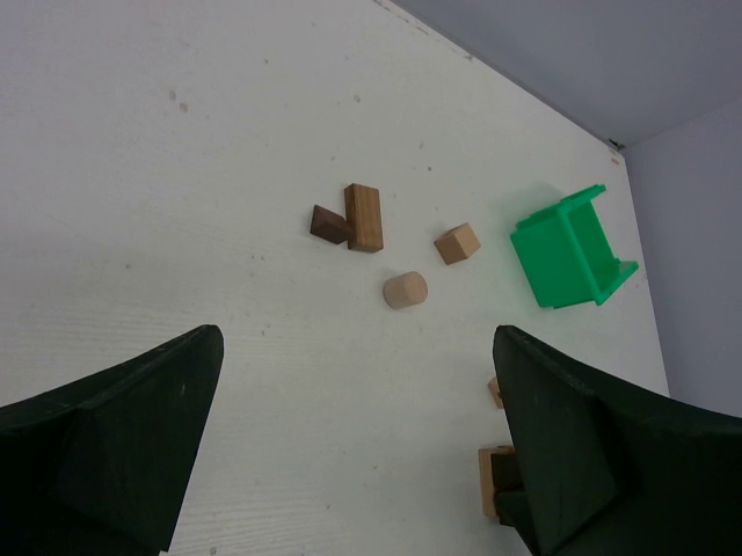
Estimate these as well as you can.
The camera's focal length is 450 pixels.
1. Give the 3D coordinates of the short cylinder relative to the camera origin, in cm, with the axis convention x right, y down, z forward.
[2.5, 0.8, 39.6]
